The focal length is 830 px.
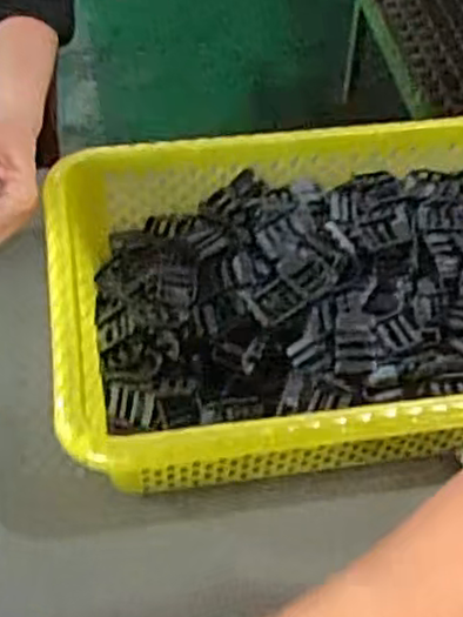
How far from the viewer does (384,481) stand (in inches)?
20.08

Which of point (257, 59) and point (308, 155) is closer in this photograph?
point (308, 155)

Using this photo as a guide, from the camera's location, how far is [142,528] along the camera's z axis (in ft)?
1.602

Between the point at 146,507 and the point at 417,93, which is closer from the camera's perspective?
the point at 146,507

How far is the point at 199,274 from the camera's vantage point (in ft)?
1.807

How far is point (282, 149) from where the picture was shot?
599 mm

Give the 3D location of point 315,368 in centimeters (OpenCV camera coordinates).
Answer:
(5.0, 3.6, 49.1)

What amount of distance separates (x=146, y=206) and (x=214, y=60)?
3.819 ft

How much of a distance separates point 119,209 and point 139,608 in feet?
0.956

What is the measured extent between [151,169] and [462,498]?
1.234 ft

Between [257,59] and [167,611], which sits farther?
[257,59]

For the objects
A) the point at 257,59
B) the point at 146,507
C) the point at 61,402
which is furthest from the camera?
the point at 257,59

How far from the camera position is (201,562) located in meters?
0.474

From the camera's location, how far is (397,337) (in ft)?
1.658

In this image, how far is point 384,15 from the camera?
1.465m

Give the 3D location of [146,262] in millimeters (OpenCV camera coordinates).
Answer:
(-59, -31, 572)

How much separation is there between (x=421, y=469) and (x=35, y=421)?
0.816ft

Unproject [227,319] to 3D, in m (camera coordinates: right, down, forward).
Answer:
(-0.003, 0.007, 0.523)

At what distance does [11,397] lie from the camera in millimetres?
552

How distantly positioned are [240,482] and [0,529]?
148 mm

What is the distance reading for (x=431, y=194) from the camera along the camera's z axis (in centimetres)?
59.3

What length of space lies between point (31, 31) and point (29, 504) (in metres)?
0.416

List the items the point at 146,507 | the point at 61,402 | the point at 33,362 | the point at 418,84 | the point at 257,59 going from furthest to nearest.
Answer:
1. the point at 257,59
2. the point at 418,84
3. the point at 33,362
4. the point at 146,507
5. the point at 61,402
